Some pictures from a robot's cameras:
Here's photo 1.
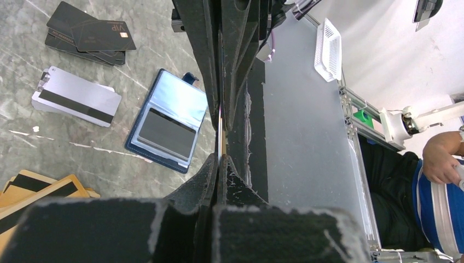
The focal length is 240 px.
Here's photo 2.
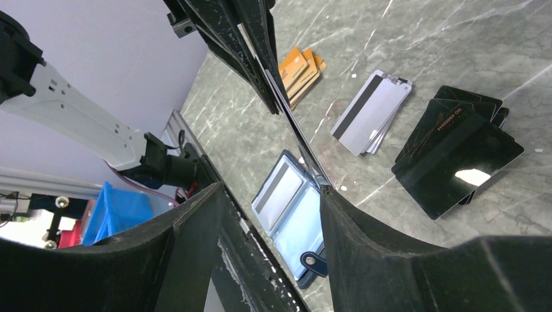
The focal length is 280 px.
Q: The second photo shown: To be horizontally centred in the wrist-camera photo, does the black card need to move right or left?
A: Left.
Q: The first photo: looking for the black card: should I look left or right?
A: Left.
